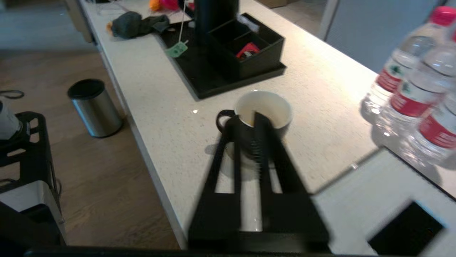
**Question:** Measure the width of the bin seen at x=94, y=107 from the image. No need to be exact. Spell it out.
**Answer:** twenty-one centimetres

**Question:** How much length does the bin seen at x=94, y=107 have? No need to be exact. Spell it out.
**Answer:** thirty-eight centimetres

**Question:** Given the bin seen at x=94, y=107 and the green tag seen at x=176, y=50, return the one farther from the camera.
**Answer:** the bin

